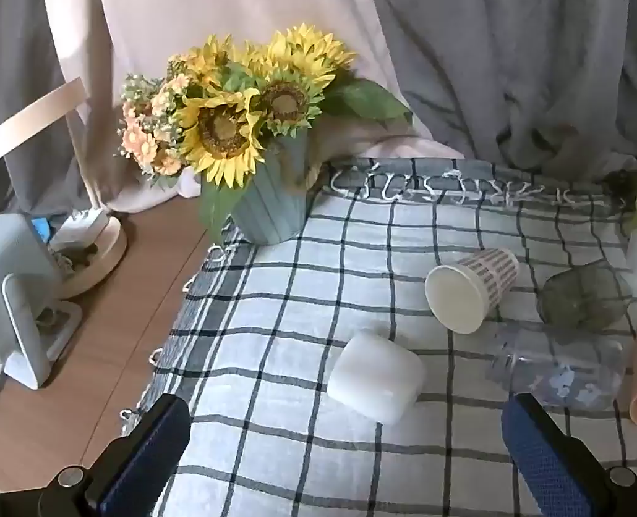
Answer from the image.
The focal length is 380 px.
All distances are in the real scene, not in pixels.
**Question:** How distant is the spot at pixel 85,417 from the spot at pixel 564,509?
**Answer:** About 17.7 inches.

**Question:** How far away does the spot at pixel 85,417 sit from the point where this was shot?
**Answer:** About 13.6 inches.

**Question:** Camera distance of the spot at pixel 451,493?
**Answer:** About 9.7 inches.

**Question:** If you measured from the camera, would the spot at pixel 29,176 or the spot at pixel 564,509 be closer?
**Answer:** The spot at pixel 564,509.

**Question:** nearer the camera? the spot at pixel 311,395 or the spot at pixel 519,477
**Answer:** The spot at pixel 519,477.

**Question:** What is the distance between the camera and the spot at pixel 462,403?
**Answer:** About 12.1 inches.

**Question:** Could you work out the distance between the spot at pixel 29,176 and the spot at pixel 451,493?
**Answer:** About 35.9 inches.

